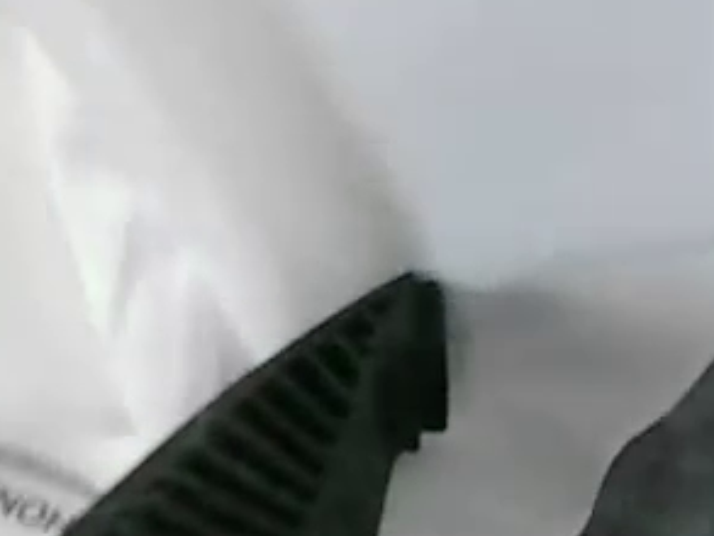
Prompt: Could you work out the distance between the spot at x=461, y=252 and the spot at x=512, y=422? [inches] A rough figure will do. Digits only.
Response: 1

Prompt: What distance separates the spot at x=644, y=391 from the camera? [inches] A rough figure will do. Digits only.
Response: 5

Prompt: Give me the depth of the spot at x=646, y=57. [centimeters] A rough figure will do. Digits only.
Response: 10

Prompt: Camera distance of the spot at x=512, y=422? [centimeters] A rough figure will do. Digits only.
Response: 14

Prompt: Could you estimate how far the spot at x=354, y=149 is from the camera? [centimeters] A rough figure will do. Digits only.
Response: 12

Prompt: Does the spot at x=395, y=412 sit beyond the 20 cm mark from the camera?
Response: nope

